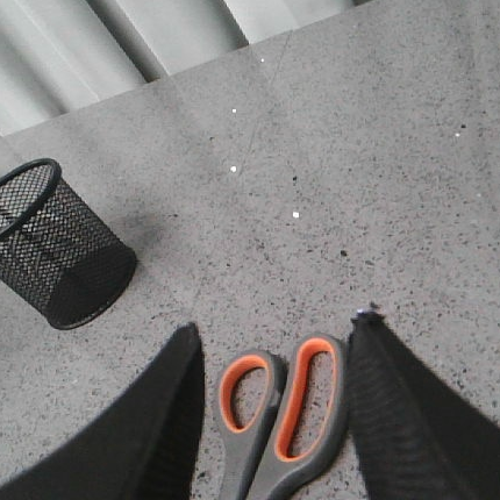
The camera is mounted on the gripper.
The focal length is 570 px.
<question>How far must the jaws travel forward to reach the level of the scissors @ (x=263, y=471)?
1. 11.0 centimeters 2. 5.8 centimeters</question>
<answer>1</answer>
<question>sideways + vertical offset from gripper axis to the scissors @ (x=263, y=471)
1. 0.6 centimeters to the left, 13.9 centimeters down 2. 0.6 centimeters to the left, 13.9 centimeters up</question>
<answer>1</answer>
